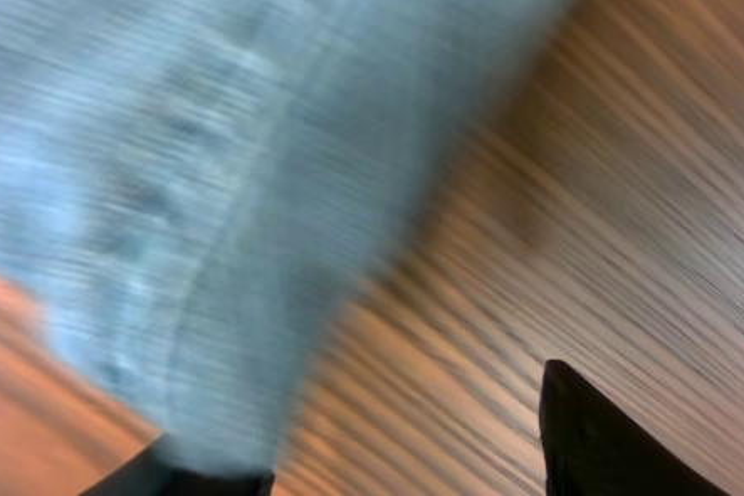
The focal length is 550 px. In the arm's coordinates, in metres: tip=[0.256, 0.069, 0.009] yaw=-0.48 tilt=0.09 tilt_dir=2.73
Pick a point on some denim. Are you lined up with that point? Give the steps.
Denim: pixel (193, 69)
Where the gripper would land: (418, 305)
Error right in the image ≈ -0.041 m
Error up in the image ≈ 0.050 m
Image right, in the arm's axes = (cos(yaw), sin(yaw)) = (cos(-0.48), sin(-0.48)) = (0.887, -0.462)
Image up, in the arm's axes = (-sin(yaw), cos(yaw)) = (0.462, 0.887)
Move = error right × image right + error up × image up = -0.041 × (0.887, -0.462) + 0.050 × (0.462, 0.887) = (-0.013, 0.063) m
Goal = tip + move = (0.256, 0.069) + (-0.013, 0.063) = (0.243, 0.132) m
Distance to move = √((-0.013)² + 0.063²) = 0.064 m
Lined up (within 0.02 m)? 0.064 ≥ 0.02, so no
